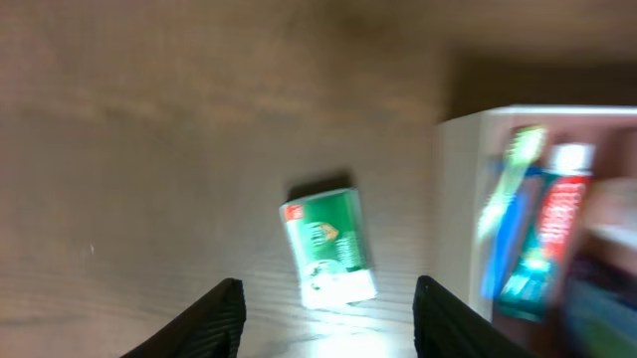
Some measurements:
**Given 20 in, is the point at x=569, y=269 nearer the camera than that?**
Yes

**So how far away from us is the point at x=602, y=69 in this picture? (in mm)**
Approx. 249 mm

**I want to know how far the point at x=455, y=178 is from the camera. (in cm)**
Approx. 23.2 cm

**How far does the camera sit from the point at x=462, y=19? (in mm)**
Approx. 249 mm

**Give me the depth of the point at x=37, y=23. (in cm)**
Approx. 26.0 cm

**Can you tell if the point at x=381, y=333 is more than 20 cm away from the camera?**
Yes

